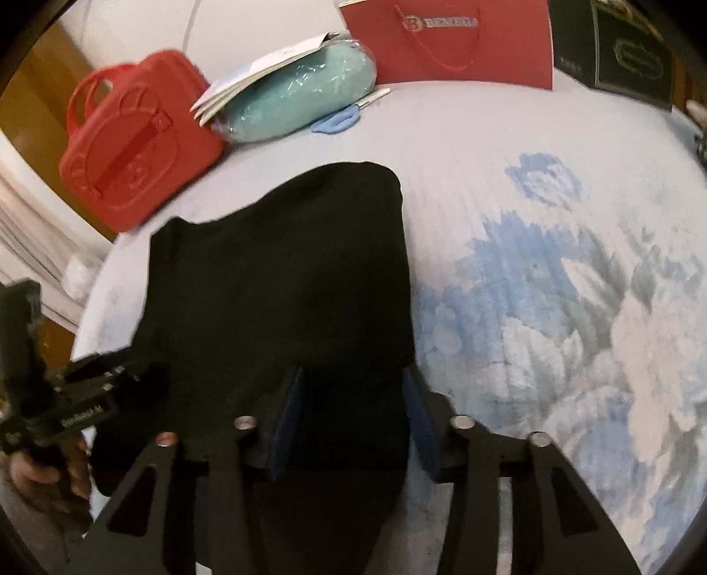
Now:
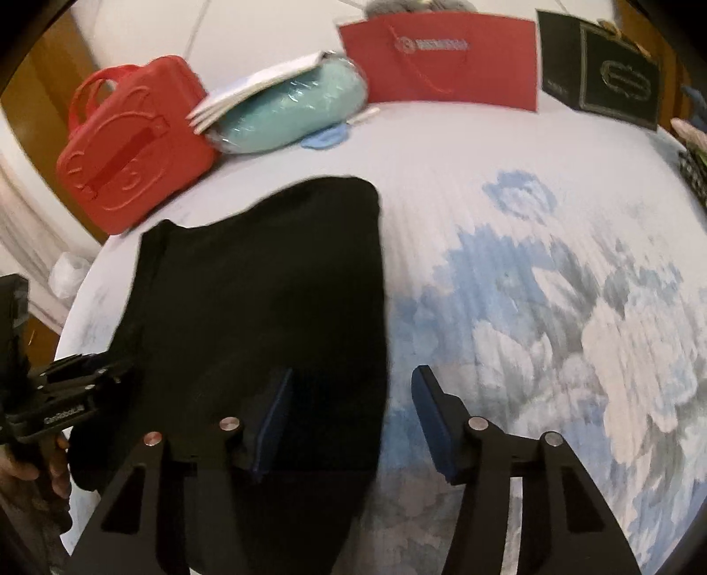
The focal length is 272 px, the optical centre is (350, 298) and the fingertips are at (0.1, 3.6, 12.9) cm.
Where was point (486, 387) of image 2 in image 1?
[515, 387]
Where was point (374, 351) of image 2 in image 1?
[397, 348]
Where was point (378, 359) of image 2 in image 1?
[403, 357]
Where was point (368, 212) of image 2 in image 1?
[387, 200]
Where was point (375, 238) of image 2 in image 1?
[396, 227]
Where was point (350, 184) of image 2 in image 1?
[366, 170]
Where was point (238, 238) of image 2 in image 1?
[252, 231]
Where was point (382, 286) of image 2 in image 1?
[407, 279]
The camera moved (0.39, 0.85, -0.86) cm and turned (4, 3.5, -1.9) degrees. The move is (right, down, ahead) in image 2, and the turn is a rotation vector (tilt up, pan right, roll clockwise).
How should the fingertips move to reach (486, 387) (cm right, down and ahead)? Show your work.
In image 1: (515, 387)
Lens distortion: too large to triangulate
Estimated depth ≈ 11.7 cm
Right of the camera ≈ 6.7 cm
Down from the camera ≈ 4.4 cm
Offset = (right, down, depth) − fingertips = (6.7, 4.4, 11.7) − (0.1, 3.6, 12.9) = (6.6, 0.8, -1.2) cm
Between the fingers? no
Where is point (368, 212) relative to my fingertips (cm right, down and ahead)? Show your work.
In image 1: (387, 200)
Lens distortion: too large to triangulate
Estimated depth ≈ 17.0 cm
Right of the camera = (x − centre x) × depth ÷ focal length = (368 − 350) × 17.0 ÷ 272 = 1.1 cm
Down from the camera = (y − centre y) × depth ÷ focal length = (212 − 298) × 17.0 ÷ 272 = -5.4 cm
Offset = (right, down, depth) − fingertips = (1.1, -5.4, 17.0) − (0.1, 3.6, 12.9) = (1.0, -9.0, 4.1) cm
Between the fingers? no
